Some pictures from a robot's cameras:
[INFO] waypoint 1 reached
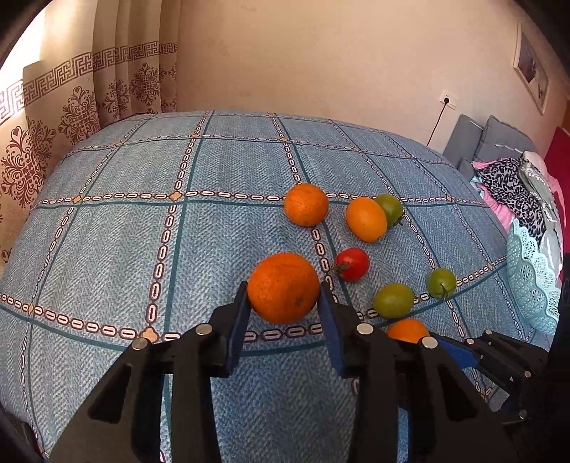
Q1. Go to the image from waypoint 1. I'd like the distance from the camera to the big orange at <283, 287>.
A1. About 10.0 cm.

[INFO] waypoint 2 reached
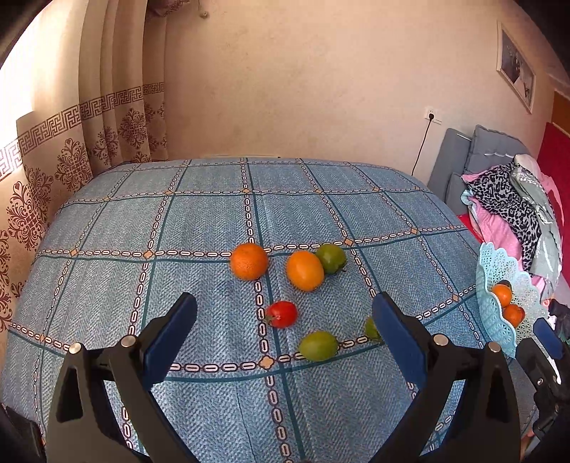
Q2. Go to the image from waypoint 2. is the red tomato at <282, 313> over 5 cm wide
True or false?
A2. false

